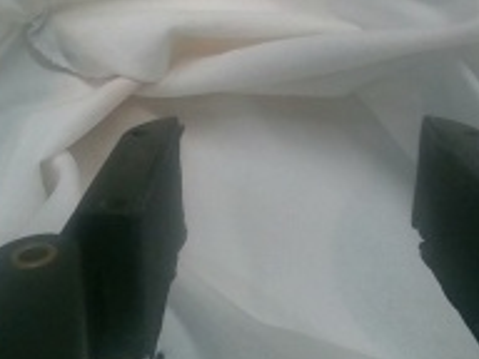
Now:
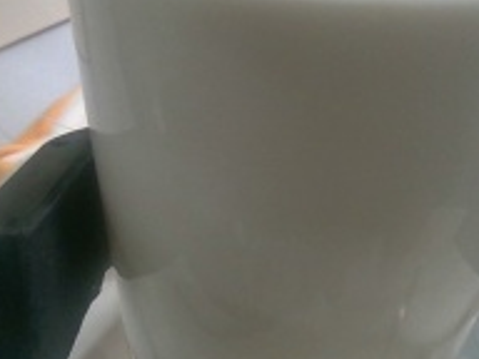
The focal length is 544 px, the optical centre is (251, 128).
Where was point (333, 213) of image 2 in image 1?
out of view
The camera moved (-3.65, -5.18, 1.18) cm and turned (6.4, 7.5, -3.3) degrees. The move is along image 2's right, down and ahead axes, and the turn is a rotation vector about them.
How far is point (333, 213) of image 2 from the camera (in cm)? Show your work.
Match in image 1: out of view, so can't triangulate
Depth ≈ 5.4 cm
